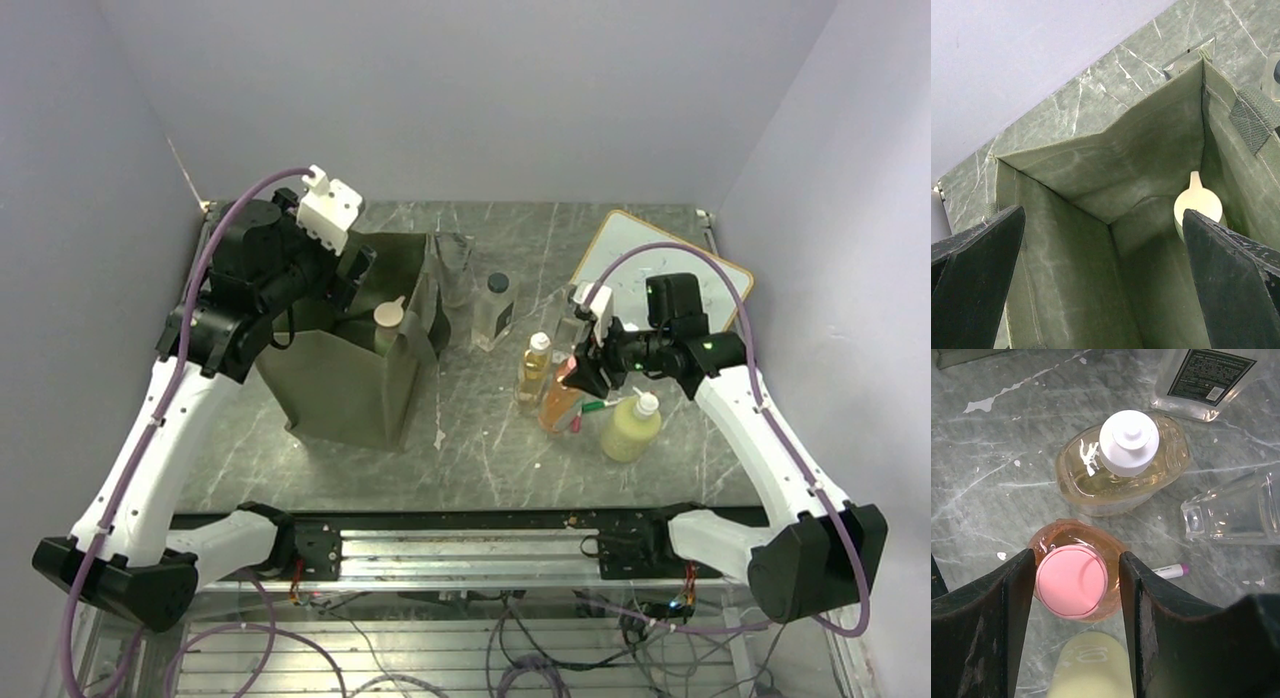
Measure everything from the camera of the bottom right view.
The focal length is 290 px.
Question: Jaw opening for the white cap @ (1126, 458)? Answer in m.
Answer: Roughly 0.03 metres.

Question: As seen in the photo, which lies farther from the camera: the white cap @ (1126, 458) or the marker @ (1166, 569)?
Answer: Farther: the marker

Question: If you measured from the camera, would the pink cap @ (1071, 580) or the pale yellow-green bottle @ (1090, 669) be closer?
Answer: The closer one is the pink cap.

